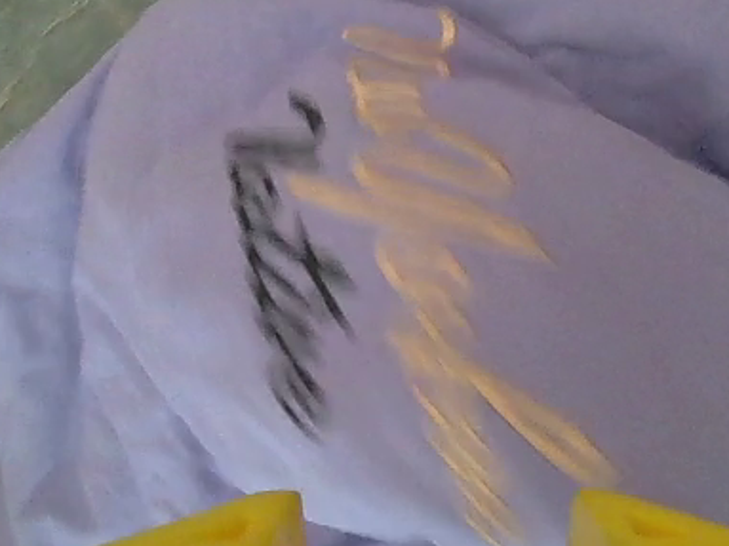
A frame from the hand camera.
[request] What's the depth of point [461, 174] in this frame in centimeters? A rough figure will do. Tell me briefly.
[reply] Maybe 23 centimetres.
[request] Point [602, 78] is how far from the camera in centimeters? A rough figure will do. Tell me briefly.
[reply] It's about 25 centimetres away.
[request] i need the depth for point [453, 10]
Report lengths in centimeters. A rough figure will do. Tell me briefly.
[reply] Roughly 26 centimetres from the viewpoint.
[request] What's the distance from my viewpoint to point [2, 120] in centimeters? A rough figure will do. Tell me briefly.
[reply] The depth is 37 centimetres.
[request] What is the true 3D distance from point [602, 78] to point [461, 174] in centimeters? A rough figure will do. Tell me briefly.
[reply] ~7 centimetres
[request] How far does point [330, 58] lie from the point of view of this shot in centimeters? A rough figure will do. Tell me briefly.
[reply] About 25 centimetres from the camera.
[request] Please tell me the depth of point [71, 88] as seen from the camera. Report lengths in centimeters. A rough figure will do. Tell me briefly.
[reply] Somewhere near 35 centimetres.
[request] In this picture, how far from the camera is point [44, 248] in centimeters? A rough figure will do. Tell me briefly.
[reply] It's about 36 centimetres away.
